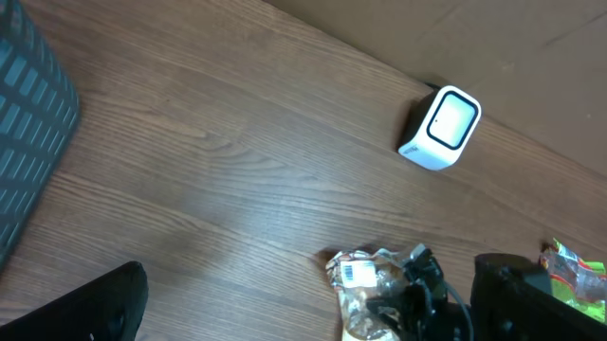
Measure how far the point at (487,216) and the point at (514,242) are from each other. Answer in inches. Format: JSON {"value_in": 3.2}
If you stretched a string from the point at (509,190) straight to the point at (144,247), how long would it be? Answer in inches. Format: JSON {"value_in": 26.4}
Please tell me the depth of the point at (396,47) as seen from the camera. Answer in inches. Format: JSON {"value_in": 21.3}
how far away is the point at (512,223) from the point at (232,180)
Answer in inches. Format: JSON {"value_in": 21.7}
